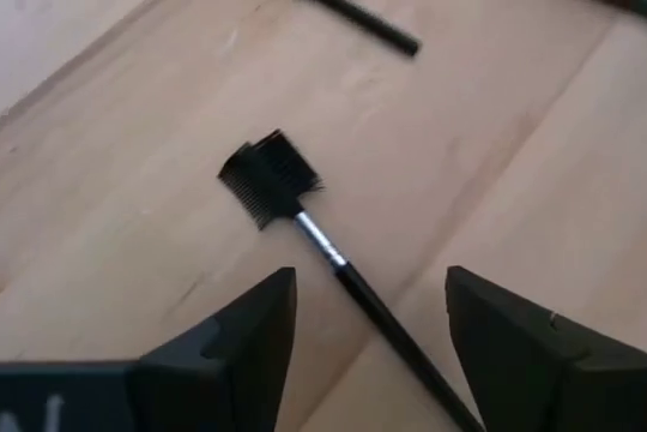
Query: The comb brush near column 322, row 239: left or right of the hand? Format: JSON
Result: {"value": "left"}
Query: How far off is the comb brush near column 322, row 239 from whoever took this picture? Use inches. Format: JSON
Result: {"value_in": 4.9}
